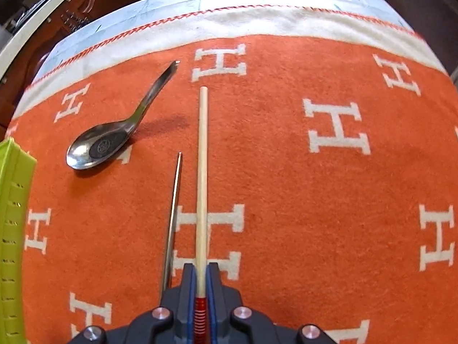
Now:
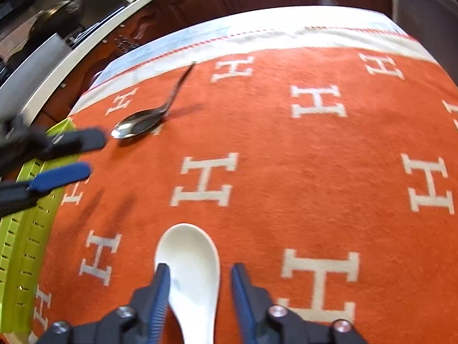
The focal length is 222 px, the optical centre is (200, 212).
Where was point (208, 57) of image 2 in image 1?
[181, 40]
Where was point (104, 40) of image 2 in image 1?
[48, 19]
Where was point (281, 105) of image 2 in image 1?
[293, 129]
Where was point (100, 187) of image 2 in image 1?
[66, 234]
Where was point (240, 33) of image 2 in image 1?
[219, 8]
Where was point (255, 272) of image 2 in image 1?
out of view
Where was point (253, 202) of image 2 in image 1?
[269, 276]
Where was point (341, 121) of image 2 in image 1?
[365, 161]
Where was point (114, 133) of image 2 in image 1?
[70, 160]
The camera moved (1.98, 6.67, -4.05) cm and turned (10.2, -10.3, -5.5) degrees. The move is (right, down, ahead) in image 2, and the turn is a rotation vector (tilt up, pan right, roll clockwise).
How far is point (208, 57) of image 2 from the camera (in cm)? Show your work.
Same point in image 1: (181, 40)
Lens distortion: too large to triangulate
Depth by eye ≈ 24.6 cm
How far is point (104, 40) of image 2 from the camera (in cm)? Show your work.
Same point in image 1: (48, 19)
Lens distortion: too large to triangulate
Depth by eye ≈ 50.0 cm
